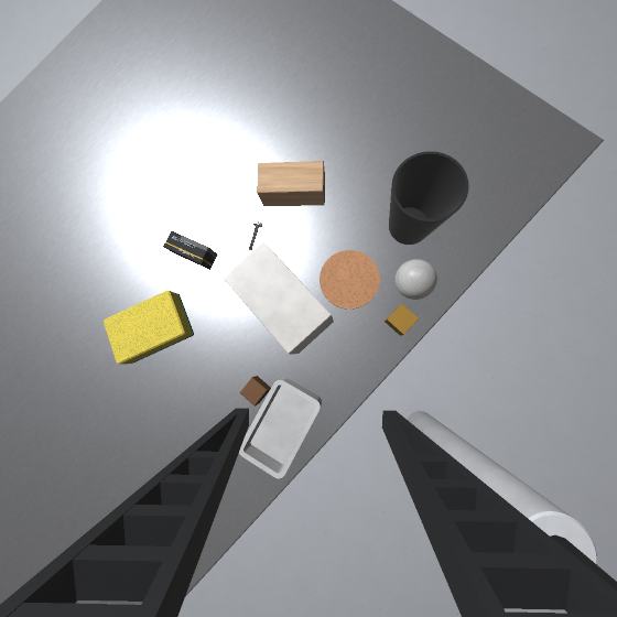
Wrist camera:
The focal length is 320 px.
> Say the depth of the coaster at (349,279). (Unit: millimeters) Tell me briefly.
463 millimeters.
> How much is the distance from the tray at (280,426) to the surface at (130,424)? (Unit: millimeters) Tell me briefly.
About 224 millimeters apart.
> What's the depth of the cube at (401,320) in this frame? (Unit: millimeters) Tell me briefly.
It's roughly 423 millimeters from the lens.
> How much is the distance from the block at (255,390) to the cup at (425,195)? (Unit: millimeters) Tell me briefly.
~349 millimeters
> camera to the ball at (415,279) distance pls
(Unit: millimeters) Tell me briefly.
Its depth is about 405 millimeters.
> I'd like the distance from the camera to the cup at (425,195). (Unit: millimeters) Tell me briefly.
I'd estimate 432 millimeters.
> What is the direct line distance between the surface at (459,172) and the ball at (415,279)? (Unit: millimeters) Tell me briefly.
Approximately 129 millimeters.
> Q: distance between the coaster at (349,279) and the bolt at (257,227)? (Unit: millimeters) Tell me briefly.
approx 159 millimeters
